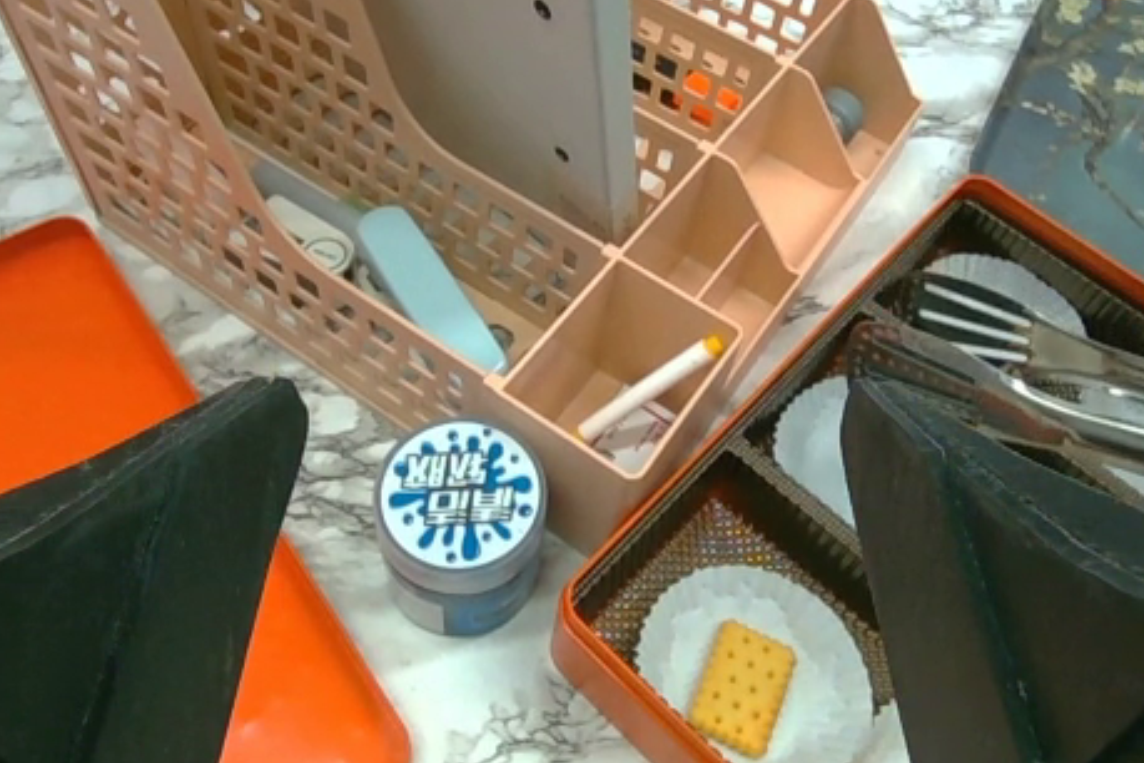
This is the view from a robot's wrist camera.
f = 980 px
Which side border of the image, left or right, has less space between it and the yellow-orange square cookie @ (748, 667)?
Right
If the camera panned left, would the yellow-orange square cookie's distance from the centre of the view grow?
Yes
